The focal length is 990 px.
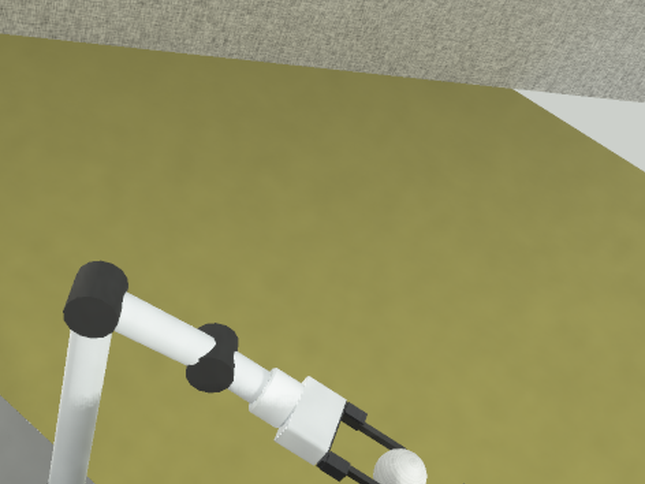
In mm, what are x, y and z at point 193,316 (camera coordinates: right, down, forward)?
(-381, 221, 2920)

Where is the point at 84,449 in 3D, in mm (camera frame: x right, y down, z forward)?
(-286, 249, 1185)

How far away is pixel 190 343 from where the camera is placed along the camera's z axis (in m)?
1.142

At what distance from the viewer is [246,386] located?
118.0 centimetres

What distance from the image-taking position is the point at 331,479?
2.591 meters

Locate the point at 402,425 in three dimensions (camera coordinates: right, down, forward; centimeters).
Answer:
(23.1, 53.3, 284.1)

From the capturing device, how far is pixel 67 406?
3.740 feet

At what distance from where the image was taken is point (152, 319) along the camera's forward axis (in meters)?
1.100

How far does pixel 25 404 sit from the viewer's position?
2.461 m

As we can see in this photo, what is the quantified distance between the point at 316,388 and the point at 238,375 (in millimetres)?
105

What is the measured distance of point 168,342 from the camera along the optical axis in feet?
3.682

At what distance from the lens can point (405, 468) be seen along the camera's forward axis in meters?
1.196

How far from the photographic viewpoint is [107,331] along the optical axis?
1.056 meters
